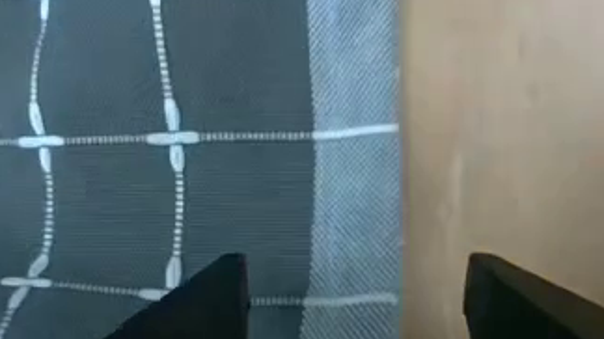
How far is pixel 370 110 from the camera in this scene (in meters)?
0.12

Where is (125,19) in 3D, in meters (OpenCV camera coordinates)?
(-0.038, -0.033, 0.130)

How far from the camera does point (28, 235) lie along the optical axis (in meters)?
0.14

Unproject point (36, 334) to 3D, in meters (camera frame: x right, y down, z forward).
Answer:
(-0.058, 0.036, 0.128)

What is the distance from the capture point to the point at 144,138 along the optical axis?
0.430ft

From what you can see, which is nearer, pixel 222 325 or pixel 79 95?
pixel 222 325

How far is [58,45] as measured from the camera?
0.442 feet

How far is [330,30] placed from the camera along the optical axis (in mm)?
121

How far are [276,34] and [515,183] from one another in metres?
0.06

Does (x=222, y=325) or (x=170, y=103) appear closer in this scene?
(x=222, y=325)

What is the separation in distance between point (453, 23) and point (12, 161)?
10.4cm

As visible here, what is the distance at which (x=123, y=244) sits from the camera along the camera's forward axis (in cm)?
13.2

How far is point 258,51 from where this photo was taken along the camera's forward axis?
0.407 ft

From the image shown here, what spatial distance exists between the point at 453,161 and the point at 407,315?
34mm

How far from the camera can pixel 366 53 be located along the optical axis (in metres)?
0.12

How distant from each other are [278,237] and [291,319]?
0.02 metres

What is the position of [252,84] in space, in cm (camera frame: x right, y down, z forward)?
(-1.0, -1.8, 12.5)

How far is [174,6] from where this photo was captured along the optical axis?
0.419 feet

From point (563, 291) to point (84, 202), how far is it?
9.9cm

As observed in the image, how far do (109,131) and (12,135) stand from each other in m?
0.03
